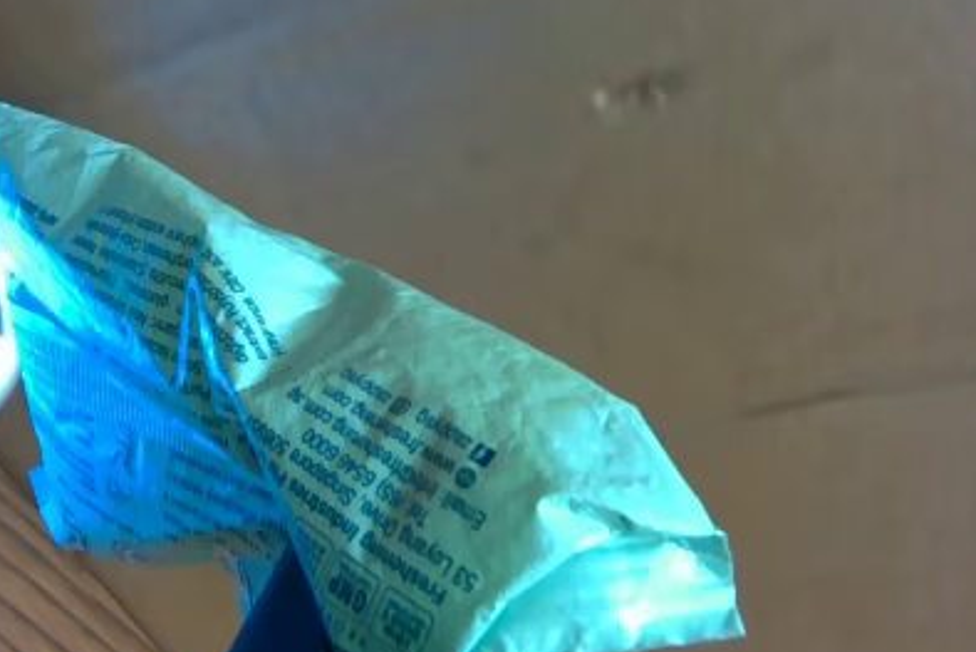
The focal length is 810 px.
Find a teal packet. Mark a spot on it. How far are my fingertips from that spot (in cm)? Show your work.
Where the fingertips would meet: at (402, 554), depth ≈ 9.5 cm
Teal packet: at (281, 407), depth ≈ 8.1 cm
Ahead = object depth - fingertip depth = 8.1 - 9.5 = -1.4 cm
Right of the fingertips ≈ -1.2 cm
Down from the fingertips ≈ -2.0 cm
Distance = sqrt(ahead^2 + right^2 + down^2) = sqrt((-1.4)^2 + (-1.2)^2 + (-2.0)^2) = 2.7 cm
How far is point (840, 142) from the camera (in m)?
0.174
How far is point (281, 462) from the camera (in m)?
0.079
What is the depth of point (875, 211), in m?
0.180
